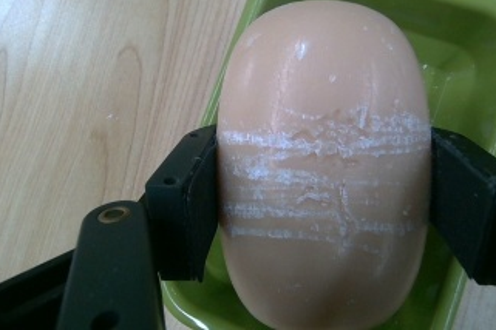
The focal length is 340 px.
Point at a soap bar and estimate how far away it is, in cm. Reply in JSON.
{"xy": [325, 125], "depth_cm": 7.7}
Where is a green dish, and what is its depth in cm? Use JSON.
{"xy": [465, 28], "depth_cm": 11.3}
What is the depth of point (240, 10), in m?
0.151
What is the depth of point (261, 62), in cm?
8.1
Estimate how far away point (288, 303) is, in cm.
7.9
